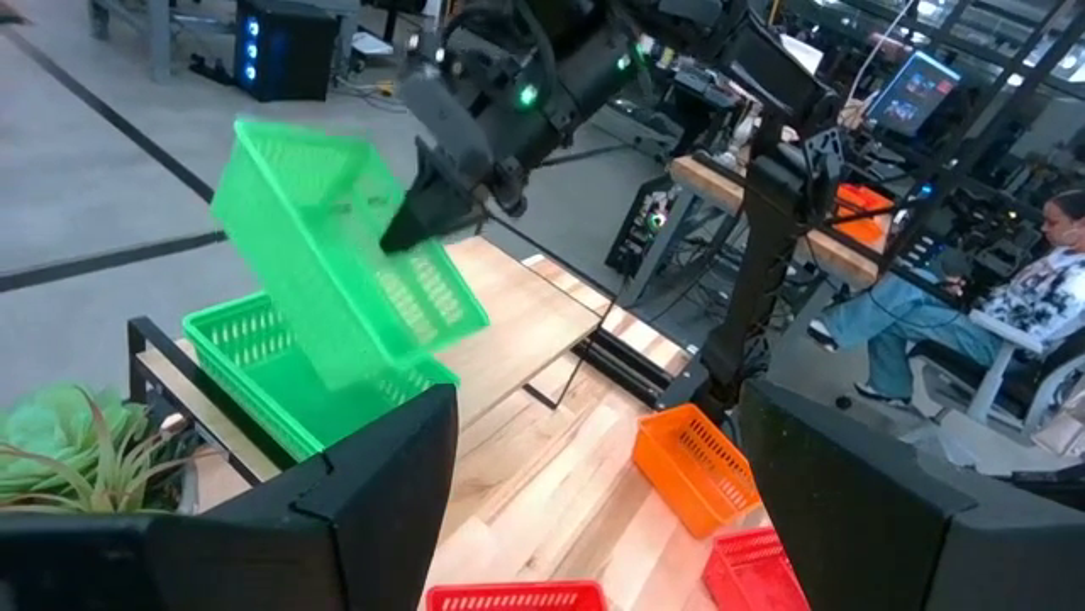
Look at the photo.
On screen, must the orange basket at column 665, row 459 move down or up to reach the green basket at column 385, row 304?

up

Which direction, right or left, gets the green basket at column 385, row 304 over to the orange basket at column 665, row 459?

right

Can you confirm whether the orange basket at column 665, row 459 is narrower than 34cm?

yes

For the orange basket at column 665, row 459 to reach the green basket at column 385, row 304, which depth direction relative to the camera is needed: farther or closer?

closer

